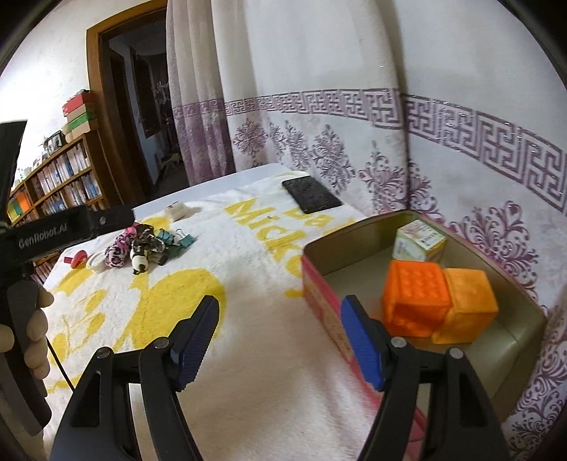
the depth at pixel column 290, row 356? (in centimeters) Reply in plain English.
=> The z-distance from the camera to pixel column 290, row 356 is 17.8cm.
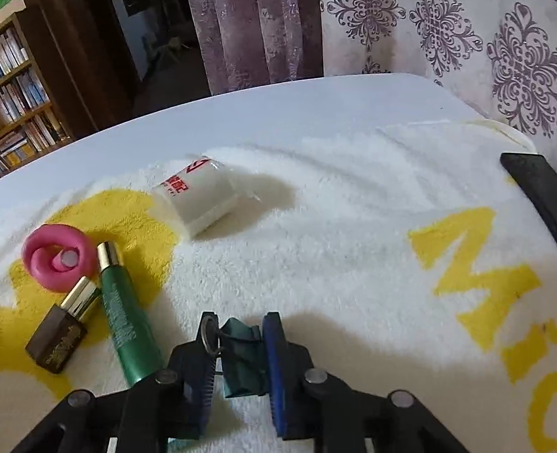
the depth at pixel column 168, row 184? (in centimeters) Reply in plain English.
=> The z-distance from the camera to pixel column 168, row 184 is 15.2cm.
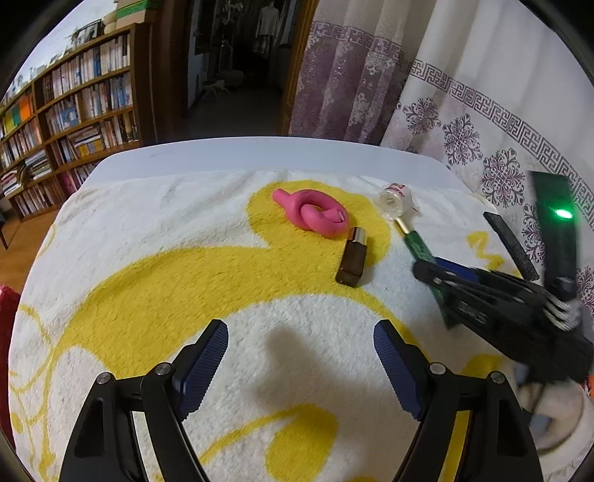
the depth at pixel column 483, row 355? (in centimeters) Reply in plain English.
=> The z-distance from the camera to pixel column 483, row 355 is 15.6cm.
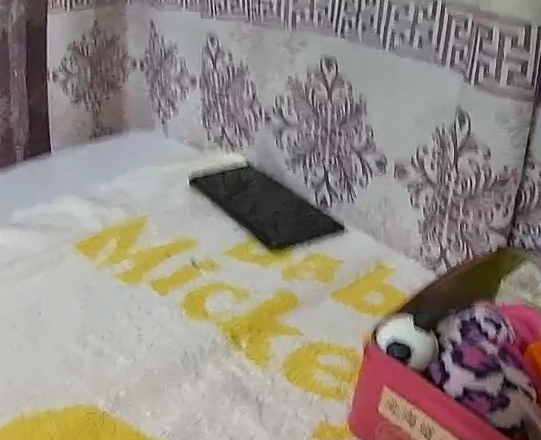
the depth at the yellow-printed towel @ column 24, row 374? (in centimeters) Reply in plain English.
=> The z-distance from the camera to the yellow-printed towel @ column 24, row 374 is 26.7cm.
